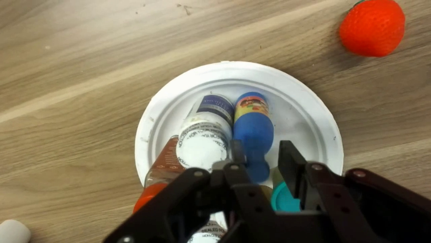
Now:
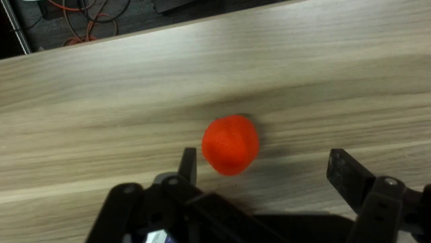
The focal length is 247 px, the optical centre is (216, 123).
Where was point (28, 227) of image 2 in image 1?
[81, 122]
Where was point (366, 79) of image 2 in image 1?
out of view
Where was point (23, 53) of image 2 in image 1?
hidden
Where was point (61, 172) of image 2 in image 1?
[101, 64]
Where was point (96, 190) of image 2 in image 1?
[133, 77]
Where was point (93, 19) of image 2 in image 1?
out of view
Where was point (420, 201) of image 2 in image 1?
on the gripper
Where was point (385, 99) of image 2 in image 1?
out of view
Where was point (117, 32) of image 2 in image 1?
out of view
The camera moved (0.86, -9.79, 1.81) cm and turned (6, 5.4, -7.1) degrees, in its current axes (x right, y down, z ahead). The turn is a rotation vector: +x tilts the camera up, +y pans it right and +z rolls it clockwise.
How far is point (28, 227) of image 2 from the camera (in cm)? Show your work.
Same point in image 1: (81, 122)
Lens distortion: small
With the camera's turn undone = (81, 122) rotated by (-6, -5.4, 7.1) degrees = (48, 129)
Parallax in y = 129 - 227 = -98 px
Pixels from centre = 129 - 123 = 6 px
Depth = (focal length · move down - pixels from centre · move ahead) / parallax = (247 · (-9.79) - 6 · 1.81) / (-98) = (-2418.13 - 10.86) / (-98) = -2428.99 / (-98) = 24.8 cm
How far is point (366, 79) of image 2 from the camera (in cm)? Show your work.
Same point in image 1: out of view, so can't triangulate
Estimated depth ≈ 19.6 cm
